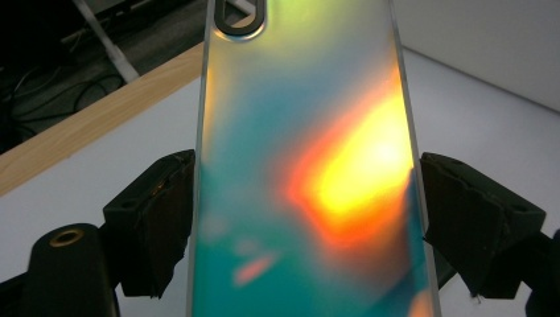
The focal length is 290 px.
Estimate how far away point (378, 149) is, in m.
0.085
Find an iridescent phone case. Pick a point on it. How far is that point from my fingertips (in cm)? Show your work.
Where the fingertips would meet: at (304, 177), depth ≈ 11.4 cm
Iridescent phone case: at (308, 245), depth ≈ 7.9 cm
Forward = object depth - fingertip depth = 7.9 - 11.4 = -3.5 cm
Right of the fingertips ≈ -0.2 cm
Down from the fingertips ≈ 1.6 cm
Straight-line distance = sqrt(forward^2 + right^2 + down^2) = sqrt((-3.5)^2 + (-0.2)^2 + 1.6^2) = 3.9 cm
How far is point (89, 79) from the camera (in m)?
1.456
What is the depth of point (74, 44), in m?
1.611
